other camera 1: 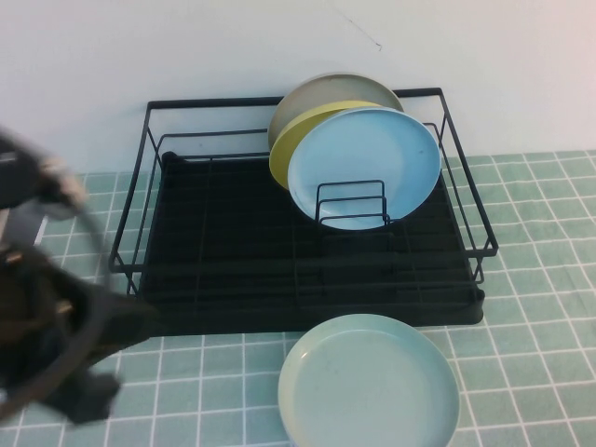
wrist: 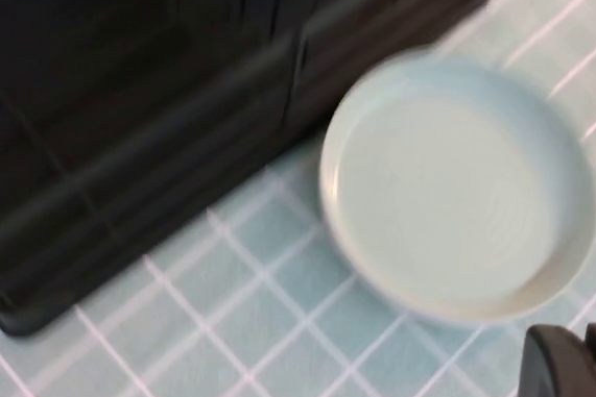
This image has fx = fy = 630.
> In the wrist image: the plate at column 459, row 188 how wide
18.4cm
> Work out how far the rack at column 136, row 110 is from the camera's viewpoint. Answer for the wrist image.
42.3cm
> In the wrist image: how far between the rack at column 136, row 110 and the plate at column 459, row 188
22.3cm
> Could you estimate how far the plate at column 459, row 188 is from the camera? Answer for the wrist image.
43.7cm
